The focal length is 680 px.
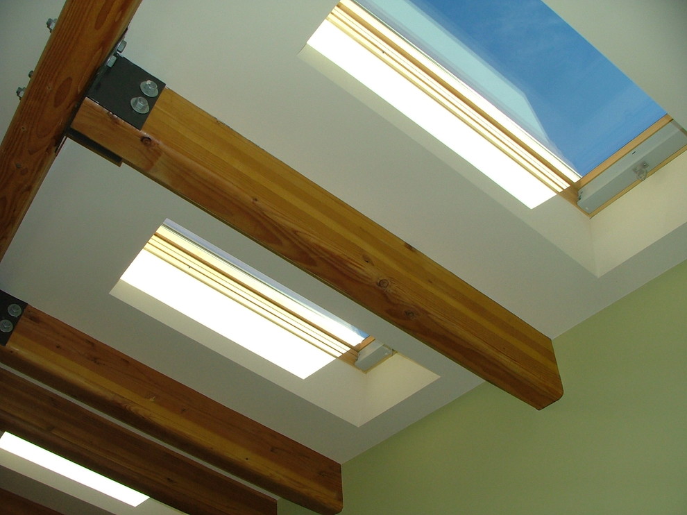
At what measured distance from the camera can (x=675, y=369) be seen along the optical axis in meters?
2.11

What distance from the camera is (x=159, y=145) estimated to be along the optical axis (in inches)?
74.1

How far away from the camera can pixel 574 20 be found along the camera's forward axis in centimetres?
168

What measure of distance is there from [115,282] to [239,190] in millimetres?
921

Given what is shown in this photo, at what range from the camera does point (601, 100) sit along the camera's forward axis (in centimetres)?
213

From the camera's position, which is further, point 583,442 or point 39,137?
point 583,442

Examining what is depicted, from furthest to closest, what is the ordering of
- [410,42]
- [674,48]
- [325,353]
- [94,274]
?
1. [325,353]
2. [94,274]
3. [410,42]
4. [674,48]

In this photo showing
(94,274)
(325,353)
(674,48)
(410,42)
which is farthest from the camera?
(325,353)

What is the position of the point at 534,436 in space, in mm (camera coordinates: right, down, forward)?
(701, 655, 2477)

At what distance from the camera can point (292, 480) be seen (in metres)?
3.21

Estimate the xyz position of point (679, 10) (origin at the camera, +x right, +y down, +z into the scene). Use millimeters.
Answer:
(817, -600, 1643)

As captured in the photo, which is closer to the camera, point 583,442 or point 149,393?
point 583,442

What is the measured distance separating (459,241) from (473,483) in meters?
0.99

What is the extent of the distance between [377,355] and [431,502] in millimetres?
665

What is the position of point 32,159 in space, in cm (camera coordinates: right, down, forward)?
(-91, -29, 198)

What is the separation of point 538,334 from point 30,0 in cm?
201

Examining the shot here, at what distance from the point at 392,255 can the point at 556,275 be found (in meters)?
0.60

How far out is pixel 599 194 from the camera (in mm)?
2332

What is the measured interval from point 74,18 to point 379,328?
1.57 metres

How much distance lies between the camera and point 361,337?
307 centimetres

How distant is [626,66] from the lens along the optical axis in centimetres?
175

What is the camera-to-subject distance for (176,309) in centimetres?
281

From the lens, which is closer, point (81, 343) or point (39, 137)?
point (39, 137)
